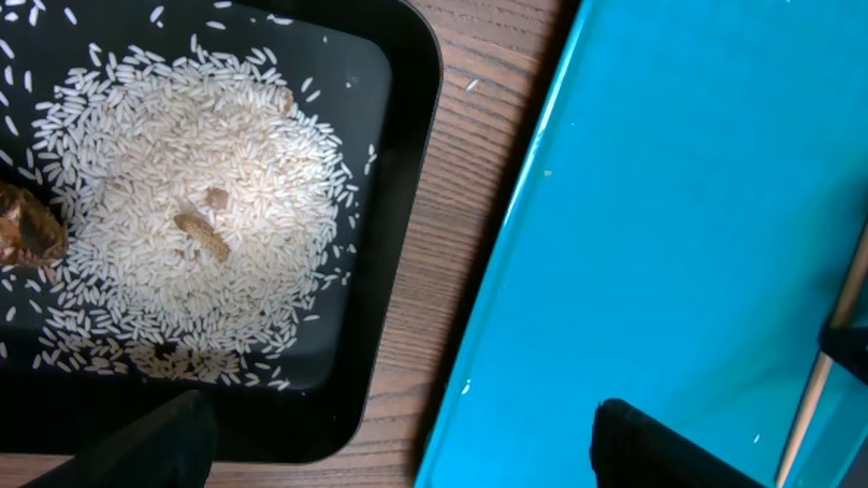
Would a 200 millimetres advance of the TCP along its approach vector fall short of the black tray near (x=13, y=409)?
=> no
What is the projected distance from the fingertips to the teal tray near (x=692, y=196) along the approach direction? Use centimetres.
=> 17.0 centimetres
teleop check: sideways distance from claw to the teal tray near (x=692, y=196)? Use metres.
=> 0.154 metres to the right
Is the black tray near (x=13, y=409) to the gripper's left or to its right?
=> left
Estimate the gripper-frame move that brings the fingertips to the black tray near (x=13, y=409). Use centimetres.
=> 16.1 centimetres to the left; 7.4 centimetres down; 7.5 centimetres forward
